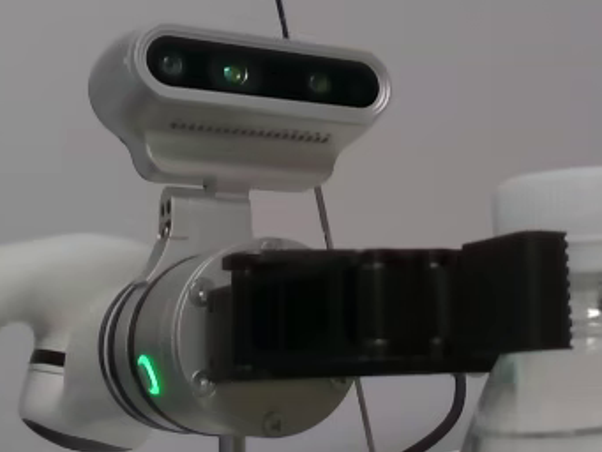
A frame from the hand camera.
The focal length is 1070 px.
Camera-to-point (586, 106) range? (Unit: cm)
Answer:
72.2 cm
I want to know how far point (435, 138) is from the camera. (Unit: cm)
Answer:
71.9 cm
Distance, point (332, 195) to point (339, 189)? (Unit: cm)
Answer:
0.6 cm
Under 40 cm from the camera, point (85, 11)? Answer yes or no.
Answer:
No
Give me the depth of point (332, 195). (Unit: cm)
Answer:
72.3 cm
Along the viewing direction, how far away is point (339, 189)? (Unit: cm)
Answer:
72.3 cm
From this vantage point, how far off is point (2, 124)? (Unit: cm)
Answer:
69.2 cm
